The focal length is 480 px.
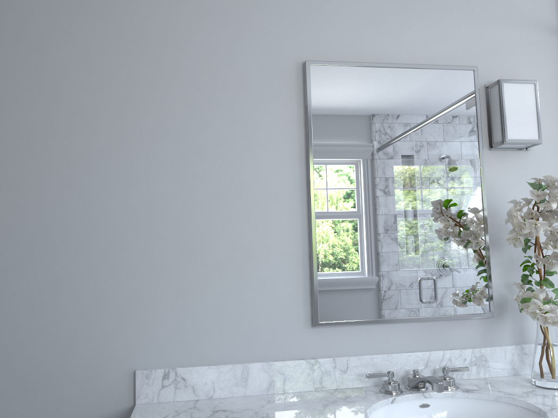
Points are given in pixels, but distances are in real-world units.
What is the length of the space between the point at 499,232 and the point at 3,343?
182 cm

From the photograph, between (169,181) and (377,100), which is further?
(377,100)

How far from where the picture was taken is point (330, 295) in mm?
1737

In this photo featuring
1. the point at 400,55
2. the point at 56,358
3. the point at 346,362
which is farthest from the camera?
the point at 400,55

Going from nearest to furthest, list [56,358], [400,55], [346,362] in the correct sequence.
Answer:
[56,358]
[346,362]
[400,55]

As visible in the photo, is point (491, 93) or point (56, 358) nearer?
point (56, 358)

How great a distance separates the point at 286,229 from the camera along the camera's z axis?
1761mm

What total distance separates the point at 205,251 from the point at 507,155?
125cm

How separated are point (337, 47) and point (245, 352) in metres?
1.19

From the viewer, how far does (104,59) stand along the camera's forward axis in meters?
1.71

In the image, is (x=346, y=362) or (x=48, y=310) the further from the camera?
(x=346, y=362)

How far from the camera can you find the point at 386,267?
1780mm

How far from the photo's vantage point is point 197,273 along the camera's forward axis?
1696mm

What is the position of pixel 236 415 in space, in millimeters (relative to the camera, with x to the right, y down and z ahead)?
(-129, 628, 1471)

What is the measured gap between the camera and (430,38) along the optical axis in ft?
6.31

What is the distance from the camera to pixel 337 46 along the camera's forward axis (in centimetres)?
186

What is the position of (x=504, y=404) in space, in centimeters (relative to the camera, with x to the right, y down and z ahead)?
(73, 64, 158)

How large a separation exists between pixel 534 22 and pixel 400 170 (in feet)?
2.90

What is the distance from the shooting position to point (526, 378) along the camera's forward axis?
1778mm

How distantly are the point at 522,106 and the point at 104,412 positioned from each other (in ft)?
6.13

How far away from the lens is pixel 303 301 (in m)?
1.75

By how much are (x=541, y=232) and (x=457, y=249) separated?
1.12 feet

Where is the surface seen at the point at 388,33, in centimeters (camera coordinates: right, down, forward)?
(43, -69, 190)
